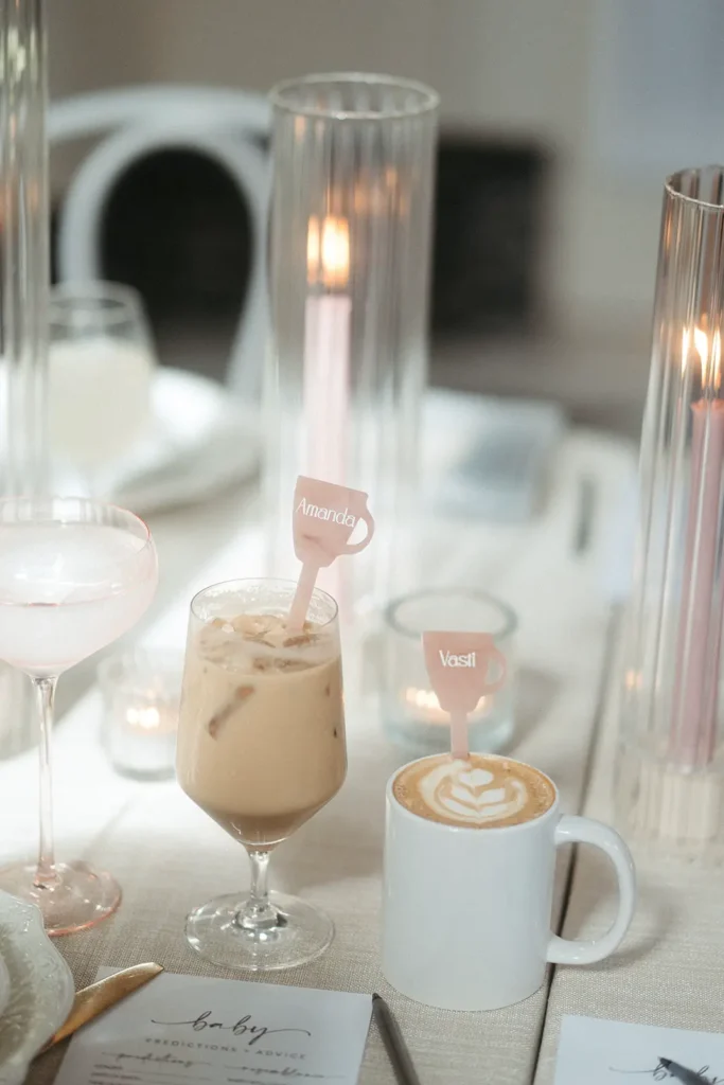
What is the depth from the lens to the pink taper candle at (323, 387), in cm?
156.5
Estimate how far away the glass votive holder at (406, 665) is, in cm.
149.2
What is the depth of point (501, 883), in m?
1.258
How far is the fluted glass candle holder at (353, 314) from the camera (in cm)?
156.7
